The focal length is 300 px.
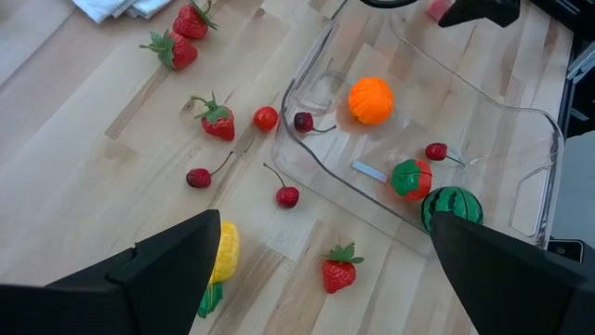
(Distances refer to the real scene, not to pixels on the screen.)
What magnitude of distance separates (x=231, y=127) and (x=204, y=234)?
0.223m

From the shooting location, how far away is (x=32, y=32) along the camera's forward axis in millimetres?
290

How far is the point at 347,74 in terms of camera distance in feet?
1.292

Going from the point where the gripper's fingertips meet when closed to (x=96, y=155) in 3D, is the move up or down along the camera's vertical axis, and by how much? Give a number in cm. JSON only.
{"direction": "up", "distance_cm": 3.5}

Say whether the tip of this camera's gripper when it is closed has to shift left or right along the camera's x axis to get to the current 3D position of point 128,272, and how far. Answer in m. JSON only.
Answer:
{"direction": "left", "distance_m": 0.046}

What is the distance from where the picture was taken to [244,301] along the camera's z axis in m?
0.283

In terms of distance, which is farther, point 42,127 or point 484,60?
point 484,60

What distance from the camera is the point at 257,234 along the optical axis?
0.303 meters

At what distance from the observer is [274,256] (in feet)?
0.992

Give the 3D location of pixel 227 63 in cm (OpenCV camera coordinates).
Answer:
(-8.3, -12.6, 34.5)

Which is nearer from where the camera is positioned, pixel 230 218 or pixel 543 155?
pixel 230 218

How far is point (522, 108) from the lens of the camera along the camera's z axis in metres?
0.442

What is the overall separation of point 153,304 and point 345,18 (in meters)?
0.443

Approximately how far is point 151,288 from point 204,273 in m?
0.028

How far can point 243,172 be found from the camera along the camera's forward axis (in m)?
0.316

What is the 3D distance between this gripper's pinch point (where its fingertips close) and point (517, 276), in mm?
57

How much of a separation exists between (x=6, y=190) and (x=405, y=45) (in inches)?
19.34

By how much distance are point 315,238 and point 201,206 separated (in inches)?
4.80

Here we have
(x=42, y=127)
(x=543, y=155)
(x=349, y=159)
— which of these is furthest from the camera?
(x=543, y=155)

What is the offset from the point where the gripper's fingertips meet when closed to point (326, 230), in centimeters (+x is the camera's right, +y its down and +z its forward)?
(1.9, 4.3, 21.7)

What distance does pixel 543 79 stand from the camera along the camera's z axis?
18.39 inches

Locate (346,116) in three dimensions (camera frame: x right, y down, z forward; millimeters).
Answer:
(58, -70, 375)

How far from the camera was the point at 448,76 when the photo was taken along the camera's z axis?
44.6 centimetres

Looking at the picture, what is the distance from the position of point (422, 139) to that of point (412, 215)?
0.108 meters

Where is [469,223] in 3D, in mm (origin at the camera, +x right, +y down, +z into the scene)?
(52, 16, 92)

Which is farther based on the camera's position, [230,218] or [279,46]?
[279,46]

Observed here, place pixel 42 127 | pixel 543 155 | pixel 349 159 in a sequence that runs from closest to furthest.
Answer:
pixel 42 127, pixel 349 159, pixel 543 155
